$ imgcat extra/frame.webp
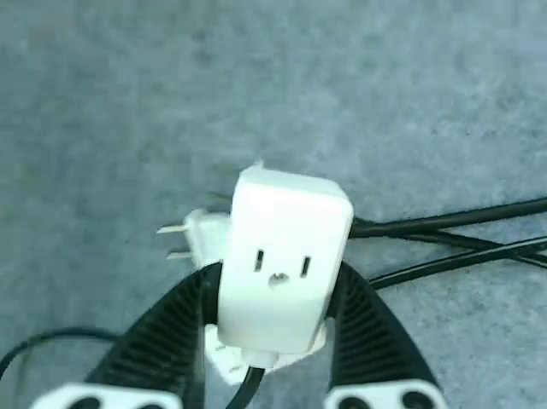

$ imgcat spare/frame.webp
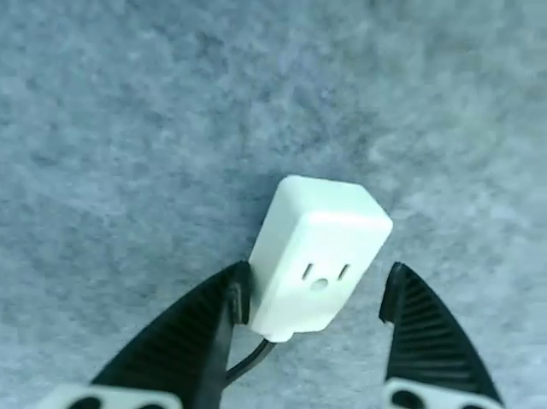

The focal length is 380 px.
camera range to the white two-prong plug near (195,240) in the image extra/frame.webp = 6 inches
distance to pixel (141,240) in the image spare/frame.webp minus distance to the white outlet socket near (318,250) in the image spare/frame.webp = 1 inch
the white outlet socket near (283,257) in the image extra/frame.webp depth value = 4 inches
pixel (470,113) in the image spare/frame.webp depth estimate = 4 inches
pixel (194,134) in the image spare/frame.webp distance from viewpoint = 4 inches
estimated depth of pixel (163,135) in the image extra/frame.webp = 6 inches
